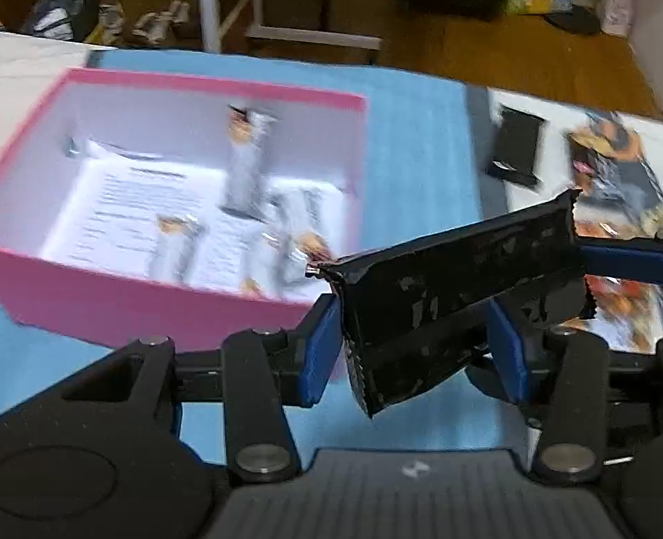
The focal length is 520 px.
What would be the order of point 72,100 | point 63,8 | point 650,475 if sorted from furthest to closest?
point 63,8 > point 72,100 > point 650,475

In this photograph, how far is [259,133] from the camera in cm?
41.9

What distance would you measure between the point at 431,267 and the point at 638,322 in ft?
1.010

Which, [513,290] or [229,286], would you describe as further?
[229,286]

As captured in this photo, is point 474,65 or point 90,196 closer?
point 90,196

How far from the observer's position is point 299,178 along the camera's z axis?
1.597ft

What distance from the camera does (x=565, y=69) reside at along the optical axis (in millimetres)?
1374

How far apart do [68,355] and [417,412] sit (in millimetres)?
275

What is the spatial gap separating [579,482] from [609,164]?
53.0 centimetres

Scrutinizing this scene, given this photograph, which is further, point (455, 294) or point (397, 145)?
point (397, 145)

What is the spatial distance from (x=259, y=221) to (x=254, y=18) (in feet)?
3.556

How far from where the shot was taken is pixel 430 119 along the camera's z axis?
55.0 centimetres

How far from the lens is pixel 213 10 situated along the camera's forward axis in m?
0.981

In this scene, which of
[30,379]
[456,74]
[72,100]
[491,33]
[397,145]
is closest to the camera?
[30,379]

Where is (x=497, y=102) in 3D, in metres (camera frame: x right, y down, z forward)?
(0.195, -0.195, 0.570)

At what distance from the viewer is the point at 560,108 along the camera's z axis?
570mm

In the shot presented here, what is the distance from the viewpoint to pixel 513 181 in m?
0.493

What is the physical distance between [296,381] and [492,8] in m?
1.693

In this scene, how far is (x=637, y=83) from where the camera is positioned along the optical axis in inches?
53.34

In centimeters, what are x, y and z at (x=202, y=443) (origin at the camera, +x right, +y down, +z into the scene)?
(-9.4, 12.5, 35.0)

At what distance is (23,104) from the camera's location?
56.9 cm

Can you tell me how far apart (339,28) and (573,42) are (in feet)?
2.576

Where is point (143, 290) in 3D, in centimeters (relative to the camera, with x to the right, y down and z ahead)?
(-11.3, 1.5, 30.1)
